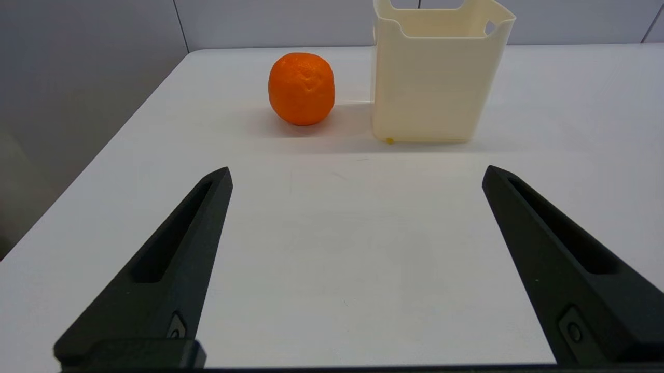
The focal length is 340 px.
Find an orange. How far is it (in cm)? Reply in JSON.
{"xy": [302, 89], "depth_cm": 34.1}
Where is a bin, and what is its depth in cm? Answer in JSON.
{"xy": [431, 87], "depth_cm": 31.5}
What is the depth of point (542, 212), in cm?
9.4
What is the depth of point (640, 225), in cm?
26.5
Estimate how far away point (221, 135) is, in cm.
37.3
